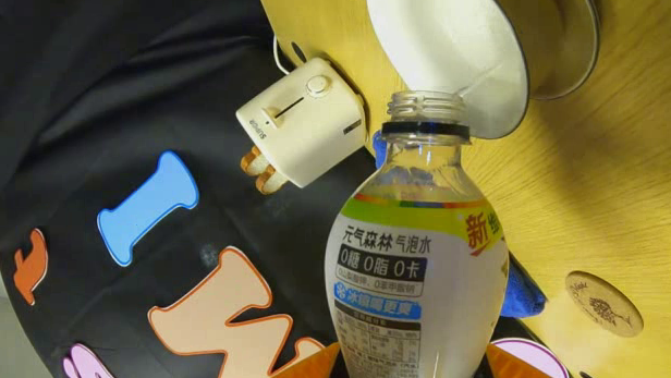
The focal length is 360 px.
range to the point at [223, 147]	72 centimeters.
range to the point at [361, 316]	9 centimeters.
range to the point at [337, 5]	34 centimeters.
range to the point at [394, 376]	9 centimeters.
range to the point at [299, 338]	57 centimeters.
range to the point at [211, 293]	61 centimeters.
